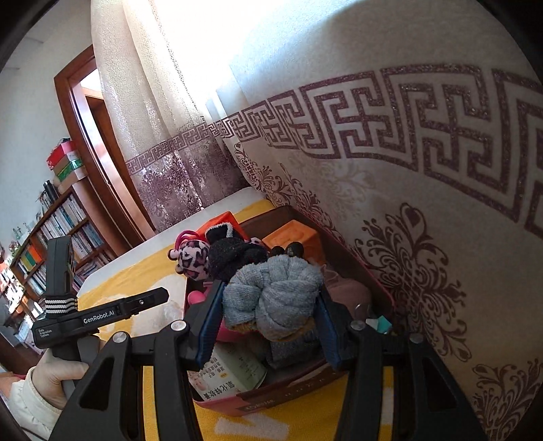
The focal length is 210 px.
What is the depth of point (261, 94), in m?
0.144
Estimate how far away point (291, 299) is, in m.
0.094
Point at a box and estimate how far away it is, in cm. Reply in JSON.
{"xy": [289, 383], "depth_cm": 11.0}
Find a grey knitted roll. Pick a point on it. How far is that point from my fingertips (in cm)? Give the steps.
Where the fingertips would meet: pixel (269, 289), depth ≈ 12.9 cm
Grey knitted roll: pixel (272, 296), depth ≈ 9.8 cm
Forward = object depth − fingertip depth = 9.8 − 12.9 = -3.1 cm
Right of the fingertips ≈ 0.1 cm
Down from the fingertips ≈ -0.5 cm
Total distance = √(forward² + right² + down²) = √((-3.1)² + 0.1² + (-0.5)²) = 3.1 cm
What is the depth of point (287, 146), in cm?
17.4
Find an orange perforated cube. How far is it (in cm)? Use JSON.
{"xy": [293, 231], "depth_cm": 26.0}
